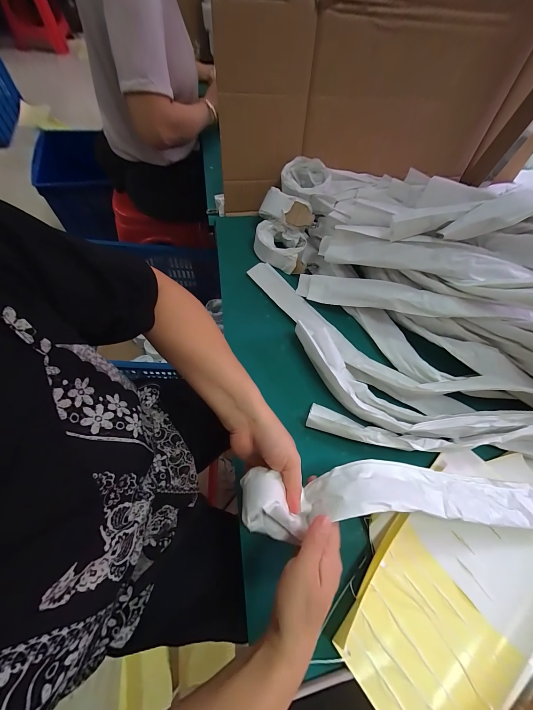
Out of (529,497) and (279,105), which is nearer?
(529,497)

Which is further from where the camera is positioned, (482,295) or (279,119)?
(279,119)

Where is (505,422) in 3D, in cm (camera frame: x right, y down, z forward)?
(36.2, 10.2, 40.3)

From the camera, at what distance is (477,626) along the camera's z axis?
31.1 centimetres

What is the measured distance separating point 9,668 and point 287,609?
0.191 metres

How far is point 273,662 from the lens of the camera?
223 millimetres

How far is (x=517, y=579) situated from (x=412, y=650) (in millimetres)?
165

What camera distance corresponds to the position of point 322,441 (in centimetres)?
40.0

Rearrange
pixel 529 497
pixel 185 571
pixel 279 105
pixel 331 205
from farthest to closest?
pixel 279 105, pixel 331 205, pixel 185 571, pixel 529 497

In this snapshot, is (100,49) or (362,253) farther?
(100,49)

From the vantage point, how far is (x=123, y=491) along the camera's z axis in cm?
23.5

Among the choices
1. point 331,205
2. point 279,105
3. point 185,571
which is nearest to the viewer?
point 185,571

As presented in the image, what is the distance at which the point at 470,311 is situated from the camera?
422mm

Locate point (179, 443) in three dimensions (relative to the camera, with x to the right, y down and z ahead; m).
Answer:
(-0.149, 0.151, 0.456)

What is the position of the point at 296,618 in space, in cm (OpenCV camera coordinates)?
(2.6, 22.7, 22.9)

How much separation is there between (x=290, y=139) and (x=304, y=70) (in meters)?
0.364

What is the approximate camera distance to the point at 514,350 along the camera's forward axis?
17.17 inches

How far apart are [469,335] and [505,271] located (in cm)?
10.8

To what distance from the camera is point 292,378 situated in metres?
0.448

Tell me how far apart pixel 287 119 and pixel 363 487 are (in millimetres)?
785

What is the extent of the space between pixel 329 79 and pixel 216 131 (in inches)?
10.36

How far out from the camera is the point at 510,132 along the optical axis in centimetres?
52.9

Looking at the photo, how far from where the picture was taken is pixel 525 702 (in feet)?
0.960
